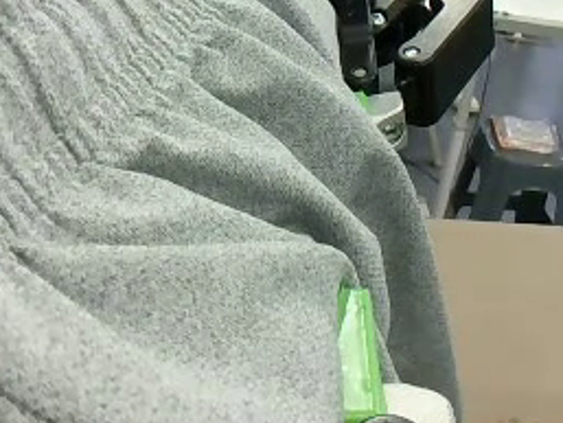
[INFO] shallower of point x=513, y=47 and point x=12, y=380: Point x=12, y=380.
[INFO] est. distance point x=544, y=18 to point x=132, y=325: 175 cm.
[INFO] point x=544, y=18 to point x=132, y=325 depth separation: 158 cm.
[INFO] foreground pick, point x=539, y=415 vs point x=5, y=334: Point x=5, y=334.
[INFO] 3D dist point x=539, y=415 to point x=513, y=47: 359 cm.
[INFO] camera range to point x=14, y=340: 8 cm.
